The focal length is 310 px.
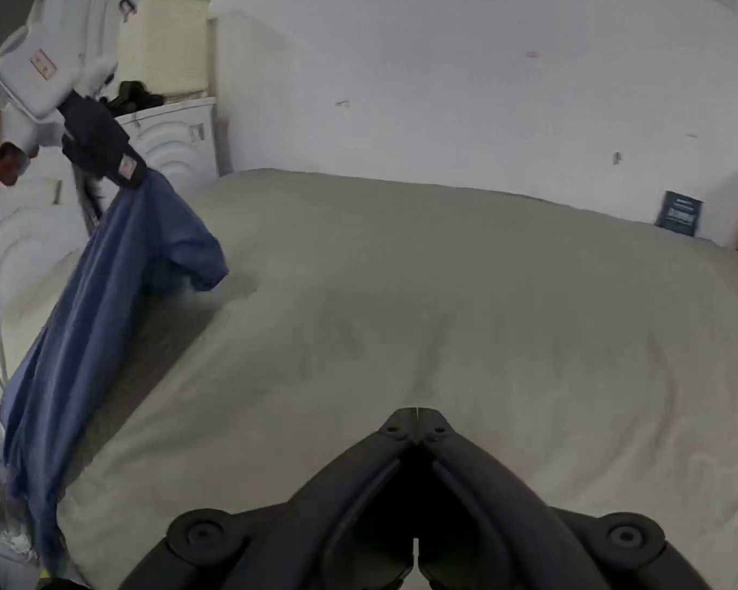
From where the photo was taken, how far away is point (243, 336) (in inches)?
14.25

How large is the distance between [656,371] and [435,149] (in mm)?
923

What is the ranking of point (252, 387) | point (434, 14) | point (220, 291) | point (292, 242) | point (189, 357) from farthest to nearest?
point (434, 14) → point (292, 242) → point (220, 291) → point (189, 357) → point (252, 387)

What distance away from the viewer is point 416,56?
2.607ft

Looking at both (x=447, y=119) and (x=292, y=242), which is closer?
(x=292, y=242)

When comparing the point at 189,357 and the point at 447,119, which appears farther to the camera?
the point at 447,119

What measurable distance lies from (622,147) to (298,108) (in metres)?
1.190

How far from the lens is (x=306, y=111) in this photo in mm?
1060

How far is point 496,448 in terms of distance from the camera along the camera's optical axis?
22.8 centimetres

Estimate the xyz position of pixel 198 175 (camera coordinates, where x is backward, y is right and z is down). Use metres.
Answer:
(-1.133, -0.748, -0.485)

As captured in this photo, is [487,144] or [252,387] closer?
[252,387]

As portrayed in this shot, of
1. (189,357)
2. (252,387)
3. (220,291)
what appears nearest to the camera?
(252,387)

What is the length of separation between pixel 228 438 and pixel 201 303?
0.235 meters

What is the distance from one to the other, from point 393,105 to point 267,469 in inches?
41.82

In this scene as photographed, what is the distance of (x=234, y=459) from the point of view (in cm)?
23.3

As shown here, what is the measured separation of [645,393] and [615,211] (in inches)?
33.40

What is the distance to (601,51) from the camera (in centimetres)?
53.1

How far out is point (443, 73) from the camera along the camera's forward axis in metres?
0.793

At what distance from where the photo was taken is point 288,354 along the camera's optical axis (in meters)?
0.336

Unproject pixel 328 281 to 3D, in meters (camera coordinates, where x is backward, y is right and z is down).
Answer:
(-0.451, -0.060, -0.019)

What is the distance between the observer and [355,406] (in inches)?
10.94

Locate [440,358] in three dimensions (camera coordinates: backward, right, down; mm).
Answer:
(-320, 75, 69)

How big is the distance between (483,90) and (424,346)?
872mm
